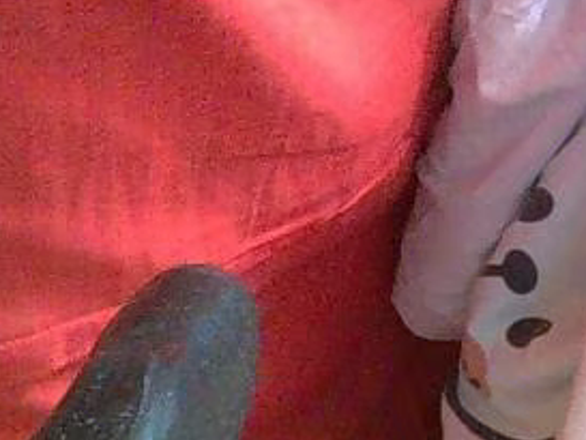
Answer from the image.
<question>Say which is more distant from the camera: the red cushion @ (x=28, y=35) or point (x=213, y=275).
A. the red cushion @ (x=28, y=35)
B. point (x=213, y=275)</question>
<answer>A</answer>
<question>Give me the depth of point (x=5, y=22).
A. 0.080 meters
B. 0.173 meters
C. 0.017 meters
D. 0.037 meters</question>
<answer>B</answer>
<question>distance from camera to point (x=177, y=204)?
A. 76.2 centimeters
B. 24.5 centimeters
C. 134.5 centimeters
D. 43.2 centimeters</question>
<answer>B</answer>
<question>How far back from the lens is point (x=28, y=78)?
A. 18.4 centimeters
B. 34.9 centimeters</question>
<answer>A</answer>
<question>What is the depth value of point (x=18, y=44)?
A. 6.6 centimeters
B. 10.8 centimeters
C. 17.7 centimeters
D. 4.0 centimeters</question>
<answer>C</answer>
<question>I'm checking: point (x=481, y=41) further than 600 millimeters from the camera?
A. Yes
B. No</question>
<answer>B</answer>
